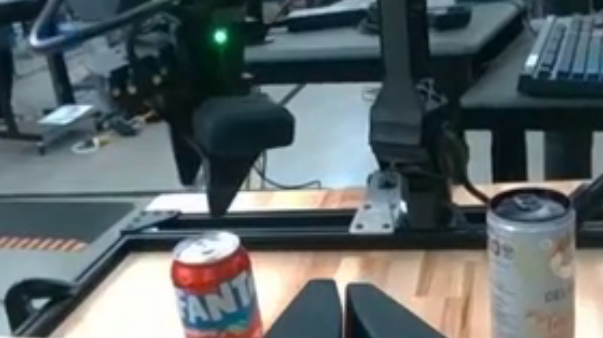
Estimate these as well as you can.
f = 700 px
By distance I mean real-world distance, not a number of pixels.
The segment joining point (143, 203) and point (160, 293) has a length of 261 centimetres.
The 3D distance between point (162, 308) and point (270, 57) comes to 58 centimetres.
Taking depth into account, point (110, 302) and point (145, 147) are 344 centimetres apart.
